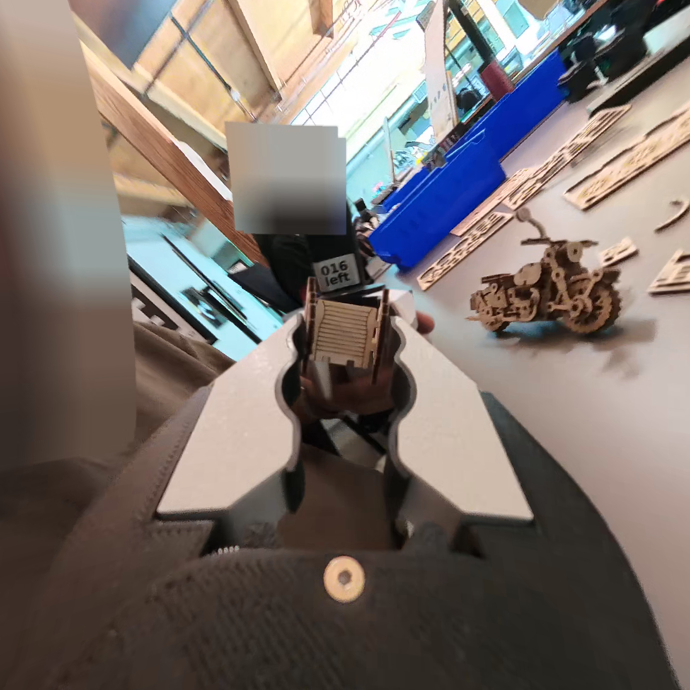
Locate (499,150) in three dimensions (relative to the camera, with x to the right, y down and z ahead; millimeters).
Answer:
(413, -519, 895)

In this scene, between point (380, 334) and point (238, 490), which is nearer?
point (238, 490)

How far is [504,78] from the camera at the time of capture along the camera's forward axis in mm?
1045

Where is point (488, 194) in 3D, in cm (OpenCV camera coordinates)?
(29.8, -31.0, 69.3)

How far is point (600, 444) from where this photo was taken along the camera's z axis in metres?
0.163

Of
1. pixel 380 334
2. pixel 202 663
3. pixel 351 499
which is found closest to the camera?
pixel 202 663

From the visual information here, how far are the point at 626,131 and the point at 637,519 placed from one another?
0.493m

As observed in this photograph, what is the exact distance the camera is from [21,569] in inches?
6.09

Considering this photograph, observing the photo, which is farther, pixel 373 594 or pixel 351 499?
pixel 351 499

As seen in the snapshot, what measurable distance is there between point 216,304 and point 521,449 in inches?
41.99

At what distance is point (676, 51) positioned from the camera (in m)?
0.446

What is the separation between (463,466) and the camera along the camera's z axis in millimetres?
71

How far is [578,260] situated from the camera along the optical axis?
22.2 centimetres

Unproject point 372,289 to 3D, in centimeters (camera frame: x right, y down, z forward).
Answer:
(2.2, -4.5, 27.0)

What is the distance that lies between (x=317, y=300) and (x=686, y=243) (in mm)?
247

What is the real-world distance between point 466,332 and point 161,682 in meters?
0.339

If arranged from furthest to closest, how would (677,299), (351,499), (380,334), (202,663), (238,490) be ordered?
1. (351,499)
2. (677,299)
3. (380,334)
4. (238,490)
5. (202,663)

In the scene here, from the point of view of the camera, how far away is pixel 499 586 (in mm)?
49

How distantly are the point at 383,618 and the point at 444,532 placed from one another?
0.024 m

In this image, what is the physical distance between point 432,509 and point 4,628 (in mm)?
196

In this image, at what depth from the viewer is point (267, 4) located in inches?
163.48

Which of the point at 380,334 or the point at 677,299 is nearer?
the point at 380,334

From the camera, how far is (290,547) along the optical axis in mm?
237
